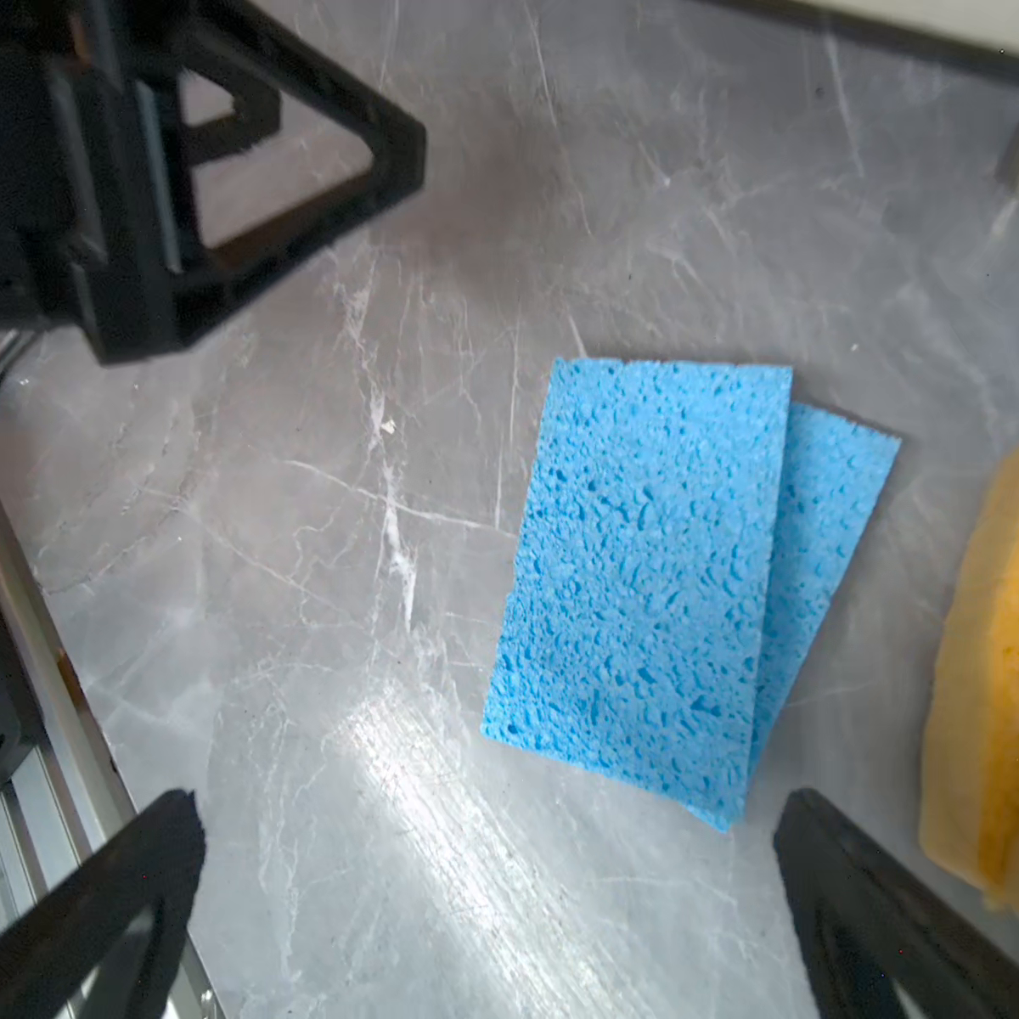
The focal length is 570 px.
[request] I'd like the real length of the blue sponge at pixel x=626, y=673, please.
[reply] That's around 12.0 cm.
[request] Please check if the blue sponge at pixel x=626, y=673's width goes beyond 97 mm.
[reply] no
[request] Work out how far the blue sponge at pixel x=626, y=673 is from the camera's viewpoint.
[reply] I'd say 16.7 cm.
